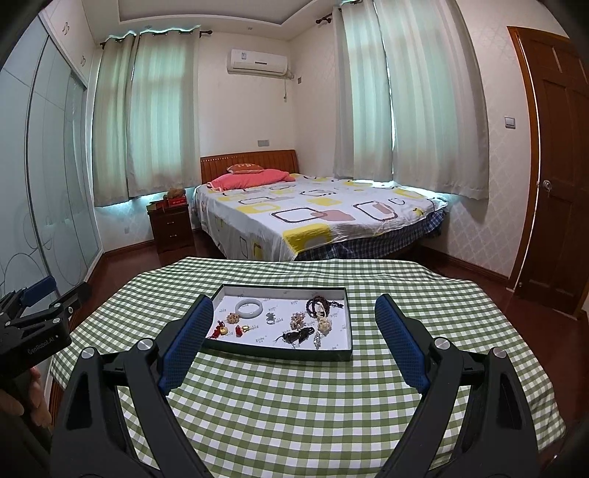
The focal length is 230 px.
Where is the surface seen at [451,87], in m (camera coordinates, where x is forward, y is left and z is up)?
(1.126, -1.187, 1.139)

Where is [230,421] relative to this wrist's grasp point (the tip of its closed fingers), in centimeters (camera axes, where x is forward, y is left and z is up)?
(12.6, 10.1, -25.1)

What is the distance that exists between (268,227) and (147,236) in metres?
2.181

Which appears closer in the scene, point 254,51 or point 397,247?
point 397,247

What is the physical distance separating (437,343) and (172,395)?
1.393 ft

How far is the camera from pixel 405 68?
1384mm

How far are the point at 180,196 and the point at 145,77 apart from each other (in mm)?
1567

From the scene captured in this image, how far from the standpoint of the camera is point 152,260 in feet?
6.607

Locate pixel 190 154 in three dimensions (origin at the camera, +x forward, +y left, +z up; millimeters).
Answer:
(2315, 1205, 966)

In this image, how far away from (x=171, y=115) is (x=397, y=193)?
8.294ft

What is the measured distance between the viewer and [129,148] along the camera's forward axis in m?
1.873

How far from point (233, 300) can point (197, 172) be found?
7.450 feet

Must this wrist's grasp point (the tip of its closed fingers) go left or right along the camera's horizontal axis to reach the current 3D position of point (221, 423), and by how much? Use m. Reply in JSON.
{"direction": "left", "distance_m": 0.115}

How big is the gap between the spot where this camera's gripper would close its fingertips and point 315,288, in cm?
44.9

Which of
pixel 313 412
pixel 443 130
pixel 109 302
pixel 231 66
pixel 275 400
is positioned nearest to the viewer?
pixel 313 412

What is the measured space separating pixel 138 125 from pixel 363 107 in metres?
2.426

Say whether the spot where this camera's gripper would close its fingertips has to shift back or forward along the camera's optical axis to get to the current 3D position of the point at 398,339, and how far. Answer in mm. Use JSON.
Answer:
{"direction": "back", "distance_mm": 43}

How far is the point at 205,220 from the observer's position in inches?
79.32

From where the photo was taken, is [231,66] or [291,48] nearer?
[231,66]

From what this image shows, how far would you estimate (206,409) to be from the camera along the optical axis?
10.76 inches

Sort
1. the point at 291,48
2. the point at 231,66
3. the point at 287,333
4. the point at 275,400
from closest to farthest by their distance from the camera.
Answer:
the point at 275,400 → the point at 287,333 → the point at 231,66 → the point at 291,48

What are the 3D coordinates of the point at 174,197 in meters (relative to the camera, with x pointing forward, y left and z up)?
(2.198, 1.309, 0.433)

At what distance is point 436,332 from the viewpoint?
40.1 cm

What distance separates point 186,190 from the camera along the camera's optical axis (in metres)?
2.450

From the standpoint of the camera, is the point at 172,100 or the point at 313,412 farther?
the point at 172,100

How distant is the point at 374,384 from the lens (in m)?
0.314

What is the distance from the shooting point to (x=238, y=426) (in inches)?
9.81
